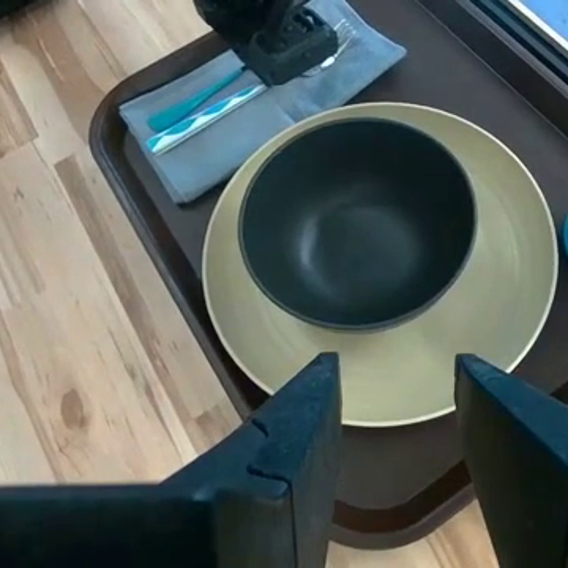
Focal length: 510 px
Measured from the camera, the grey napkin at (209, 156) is 44 cm away.
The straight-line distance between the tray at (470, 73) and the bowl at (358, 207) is 18 cm.
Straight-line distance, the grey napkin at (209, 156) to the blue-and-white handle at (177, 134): 4 cm.
